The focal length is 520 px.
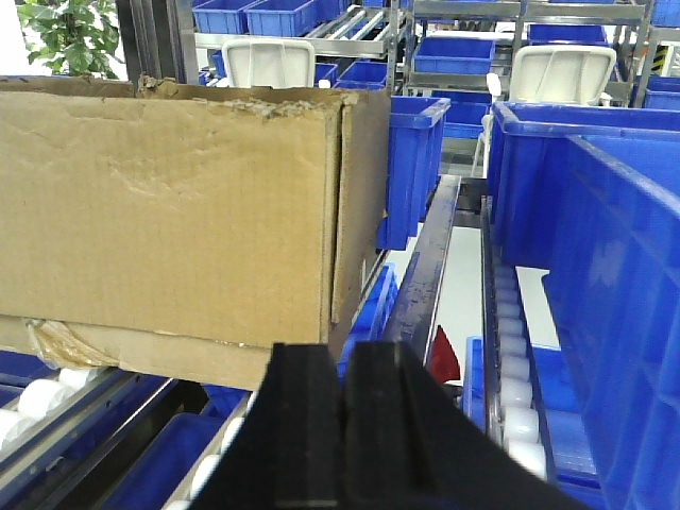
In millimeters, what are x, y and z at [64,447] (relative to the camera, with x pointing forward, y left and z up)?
(362, 189, -144)

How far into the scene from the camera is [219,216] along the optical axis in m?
0.322

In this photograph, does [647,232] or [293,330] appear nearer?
[647,232]

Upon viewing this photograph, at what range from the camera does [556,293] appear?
52.2 cm

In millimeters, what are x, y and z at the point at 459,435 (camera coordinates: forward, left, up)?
(81, -18, -30)

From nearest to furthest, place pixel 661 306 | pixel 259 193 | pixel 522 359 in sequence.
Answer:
pixel 661 306, pixel 259 193, pixel 522 359

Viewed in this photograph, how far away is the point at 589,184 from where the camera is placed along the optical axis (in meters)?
0.422

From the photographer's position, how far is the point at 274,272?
1.073ft

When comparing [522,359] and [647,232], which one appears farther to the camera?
[522,359]

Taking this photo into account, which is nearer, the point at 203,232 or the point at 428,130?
the point at 203,232

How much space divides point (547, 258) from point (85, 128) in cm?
52.5

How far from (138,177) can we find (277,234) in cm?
9.4

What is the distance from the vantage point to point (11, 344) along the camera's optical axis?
0.399m

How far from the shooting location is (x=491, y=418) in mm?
381

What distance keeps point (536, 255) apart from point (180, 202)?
467 millimetres

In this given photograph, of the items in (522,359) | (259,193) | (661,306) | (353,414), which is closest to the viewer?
(353,414)

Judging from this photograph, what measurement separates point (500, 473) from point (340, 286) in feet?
0.950

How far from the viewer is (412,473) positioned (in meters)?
0.076

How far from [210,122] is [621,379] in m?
0.275

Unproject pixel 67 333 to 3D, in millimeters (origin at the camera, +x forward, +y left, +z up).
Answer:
(380, 196, -69)

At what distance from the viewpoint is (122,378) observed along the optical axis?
422mm

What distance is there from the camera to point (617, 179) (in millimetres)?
336

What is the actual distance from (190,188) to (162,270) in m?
0.062
